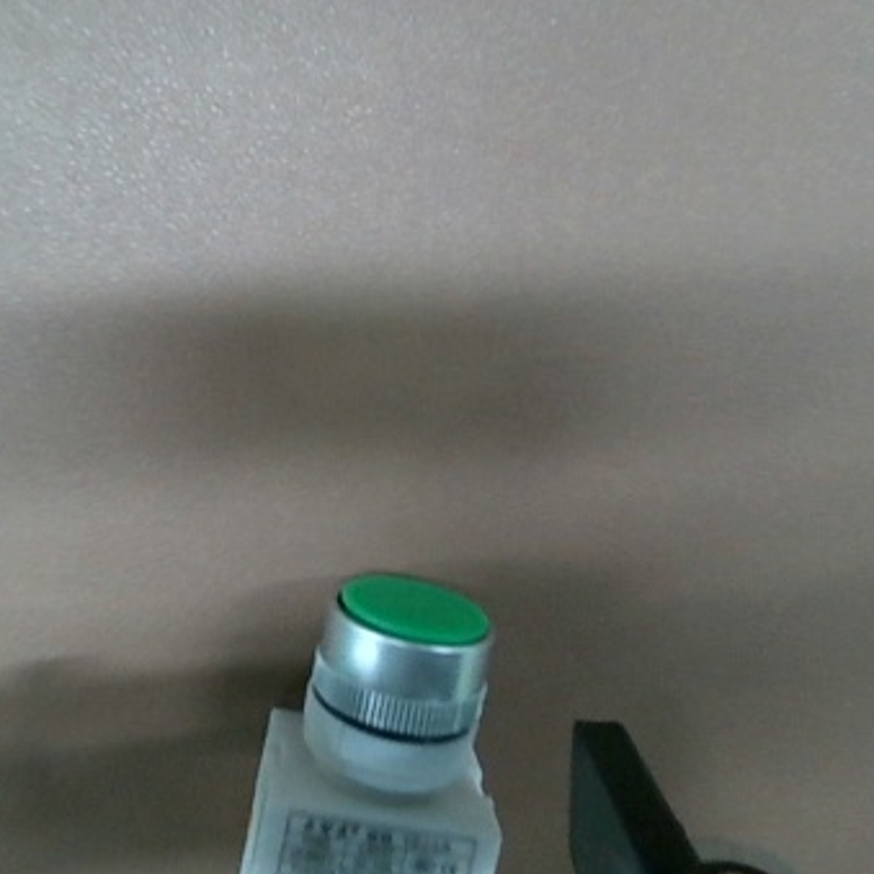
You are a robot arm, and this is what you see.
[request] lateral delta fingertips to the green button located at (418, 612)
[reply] Right 2.3 cm
